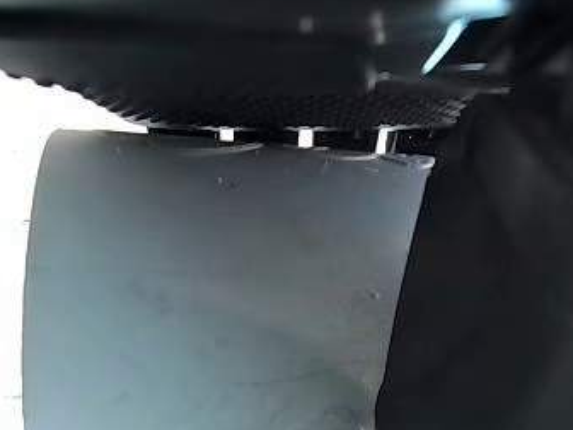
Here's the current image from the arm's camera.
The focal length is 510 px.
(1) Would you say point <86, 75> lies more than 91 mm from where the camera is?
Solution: Nope
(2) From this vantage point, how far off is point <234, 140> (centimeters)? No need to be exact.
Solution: About 9 cm
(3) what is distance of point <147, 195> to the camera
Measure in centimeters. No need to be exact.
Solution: About 8 cm
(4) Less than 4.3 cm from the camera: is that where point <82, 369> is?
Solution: Nope
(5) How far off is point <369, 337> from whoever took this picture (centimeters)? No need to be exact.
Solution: About 8 cm
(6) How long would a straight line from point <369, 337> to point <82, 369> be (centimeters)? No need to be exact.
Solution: About 4 cm
